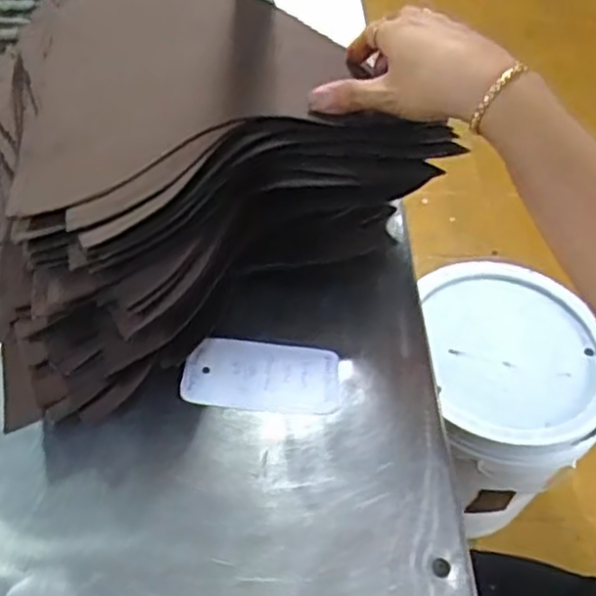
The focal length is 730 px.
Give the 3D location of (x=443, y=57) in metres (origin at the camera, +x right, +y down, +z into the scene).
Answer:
(0.084, -0.139, 0.424)

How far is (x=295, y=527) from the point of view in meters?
0.430

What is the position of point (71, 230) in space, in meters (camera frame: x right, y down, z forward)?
(-0.126, -0.038, 0.402)

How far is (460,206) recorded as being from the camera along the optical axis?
1.562m

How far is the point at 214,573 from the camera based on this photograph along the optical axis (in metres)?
0.407

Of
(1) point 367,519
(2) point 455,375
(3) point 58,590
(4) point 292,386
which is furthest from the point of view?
(2) point 455,375

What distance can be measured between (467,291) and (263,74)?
0.599 metres

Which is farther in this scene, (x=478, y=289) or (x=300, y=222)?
(x=478, y=289)

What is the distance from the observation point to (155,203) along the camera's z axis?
1.404ft

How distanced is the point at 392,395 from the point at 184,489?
149 mm

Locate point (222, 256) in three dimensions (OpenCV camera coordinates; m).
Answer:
(-0.048, -0.026, 0.458)

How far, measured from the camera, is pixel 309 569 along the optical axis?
414mm

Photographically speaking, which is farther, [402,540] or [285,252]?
[285,252]

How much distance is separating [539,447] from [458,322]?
0.203m

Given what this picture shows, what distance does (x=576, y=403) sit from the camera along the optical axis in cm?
95.0

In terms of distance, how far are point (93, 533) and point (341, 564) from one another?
0.145 meters

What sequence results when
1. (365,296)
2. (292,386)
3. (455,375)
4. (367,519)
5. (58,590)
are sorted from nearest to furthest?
(58,590), (367,519), (292,386), (365,296), (455,375)

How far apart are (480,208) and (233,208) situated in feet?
3.912

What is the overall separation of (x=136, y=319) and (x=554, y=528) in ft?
3.419

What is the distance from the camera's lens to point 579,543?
121.8cm

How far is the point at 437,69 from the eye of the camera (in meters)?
0.420

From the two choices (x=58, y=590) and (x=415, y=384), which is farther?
(x=415, y=384)

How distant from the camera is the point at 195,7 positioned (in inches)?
22.24
